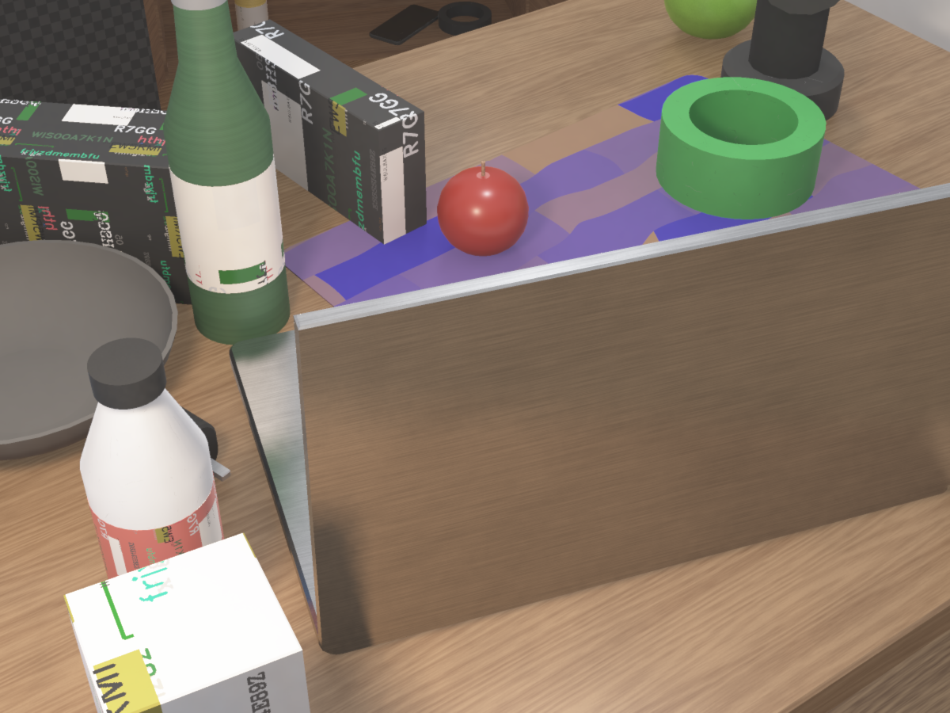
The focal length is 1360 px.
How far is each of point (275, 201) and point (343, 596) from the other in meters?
0.27

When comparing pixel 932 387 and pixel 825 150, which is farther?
pixel 825 150

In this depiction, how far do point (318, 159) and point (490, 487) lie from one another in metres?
0.40

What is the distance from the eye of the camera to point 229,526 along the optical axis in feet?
2.37

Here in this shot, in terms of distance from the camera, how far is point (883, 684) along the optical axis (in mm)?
1525

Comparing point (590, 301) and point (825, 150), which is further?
point (825, 150)

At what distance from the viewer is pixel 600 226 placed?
3.070 feet

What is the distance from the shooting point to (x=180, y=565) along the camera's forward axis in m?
0.53

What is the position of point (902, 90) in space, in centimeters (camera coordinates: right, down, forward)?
(34.0, -21.1, 108.4)

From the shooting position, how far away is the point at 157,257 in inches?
33.34

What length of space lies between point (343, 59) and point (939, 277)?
7.069 feet

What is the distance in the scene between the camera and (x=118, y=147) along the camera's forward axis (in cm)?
82.0

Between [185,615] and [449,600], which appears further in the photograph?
[449,600]

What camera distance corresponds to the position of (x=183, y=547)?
0.59 m

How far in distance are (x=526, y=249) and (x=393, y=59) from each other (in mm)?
288

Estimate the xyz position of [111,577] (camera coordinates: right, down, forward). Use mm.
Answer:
(-163, 99, 612)

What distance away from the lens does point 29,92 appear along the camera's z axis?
6.234 feet
